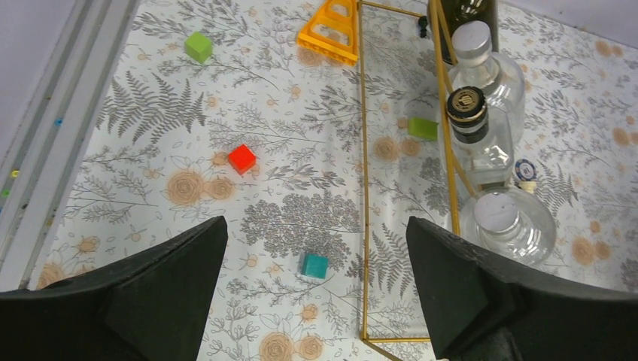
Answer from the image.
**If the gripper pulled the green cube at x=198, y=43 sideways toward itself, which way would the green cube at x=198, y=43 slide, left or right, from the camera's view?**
Right

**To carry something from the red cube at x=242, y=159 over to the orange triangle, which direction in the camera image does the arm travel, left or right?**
Right

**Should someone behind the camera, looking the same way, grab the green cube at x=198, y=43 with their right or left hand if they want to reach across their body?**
Right

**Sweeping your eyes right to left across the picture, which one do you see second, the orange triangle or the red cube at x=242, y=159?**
The red cube

